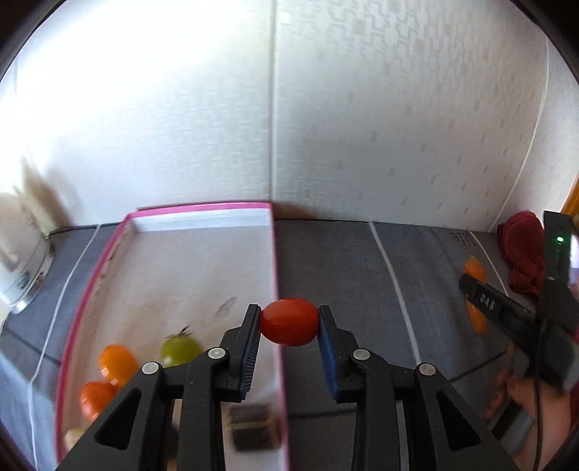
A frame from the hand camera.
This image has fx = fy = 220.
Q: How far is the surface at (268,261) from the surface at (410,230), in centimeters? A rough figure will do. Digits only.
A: 19
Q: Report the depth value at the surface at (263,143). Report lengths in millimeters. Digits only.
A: 197
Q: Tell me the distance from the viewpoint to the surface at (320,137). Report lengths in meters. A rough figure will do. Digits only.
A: 0.19
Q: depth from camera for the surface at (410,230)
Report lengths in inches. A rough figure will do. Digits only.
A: 10
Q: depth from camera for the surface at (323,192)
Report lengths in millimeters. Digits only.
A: 241
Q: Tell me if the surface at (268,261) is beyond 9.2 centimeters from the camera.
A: yes
